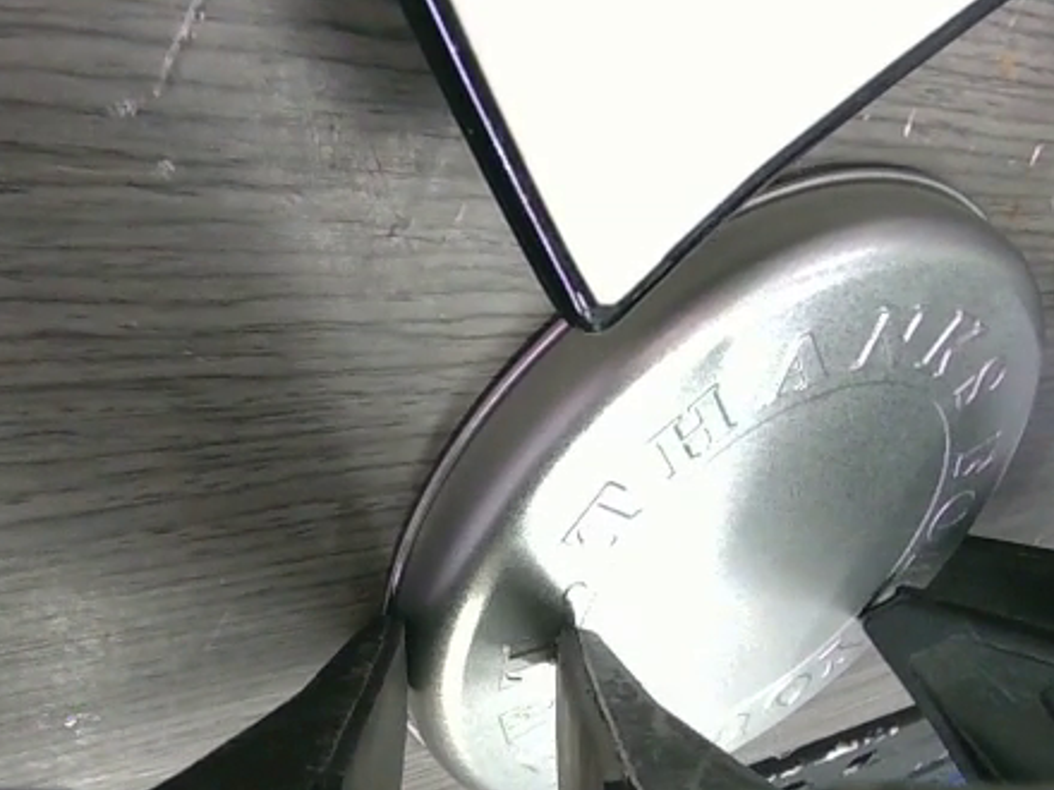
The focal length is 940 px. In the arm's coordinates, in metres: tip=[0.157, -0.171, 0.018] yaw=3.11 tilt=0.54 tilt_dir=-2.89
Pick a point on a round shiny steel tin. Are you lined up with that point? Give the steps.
Round shiny steel tin: pixel (710, 475)
Going straight down, the gripper lands at: (474, 639)
Gap right in the image ≈ 0.036 m
Gap up in the image ≈ 0.024 m
Image right, in the arm's axes = (cos(yaw), sin(yaw)) = (cos(3.11), sin(3.11)) = (-1.000, 0.032)
Image up, in the arm's axes = (-sin(yaw), cos(yaw)) = (-0.032, -1.000)
Move = gap right · image right + gap up · image up = 0.036 · (-1.000, 0.032) + 0.024 · (-0.032, -1.000) = (-0.037, -0.023) m
Goal = tip + move = (0.157, -0.171) + (-0.037, -0.023) = (0.120, -0.194) m
Distance to move = √((-0.037)² + (-0.023)²) = 0.044 m
Lined up (within 0.02 m)? 0.044 ≥ 0.02, so no
